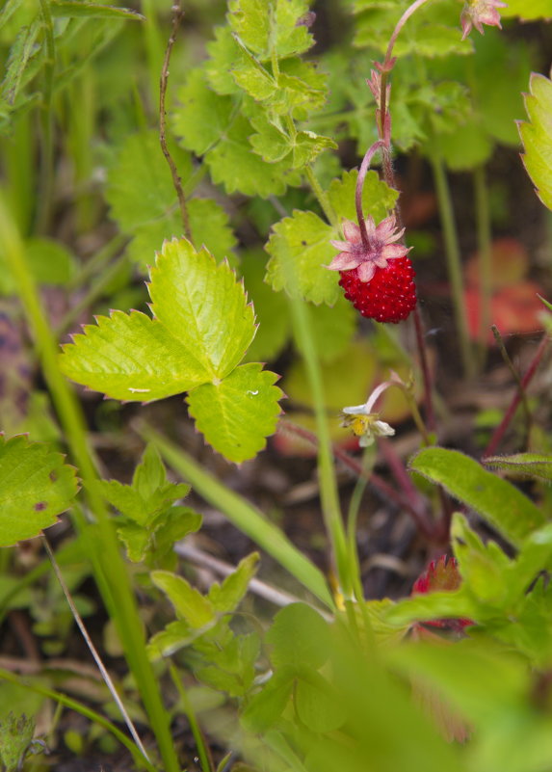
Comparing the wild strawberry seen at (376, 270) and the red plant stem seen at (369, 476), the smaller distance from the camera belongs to the wild strawberry.
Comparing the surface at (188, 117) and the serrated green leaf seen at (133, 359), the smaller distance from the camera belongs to the serrated green leaf seen at (133, 359).
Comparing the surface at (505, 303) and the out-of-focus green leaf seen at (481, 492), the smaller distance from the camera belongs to the out-of-focus green leaf seen at (481, 492).
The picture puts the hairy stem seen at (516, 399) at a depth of 18.6 centimeters.
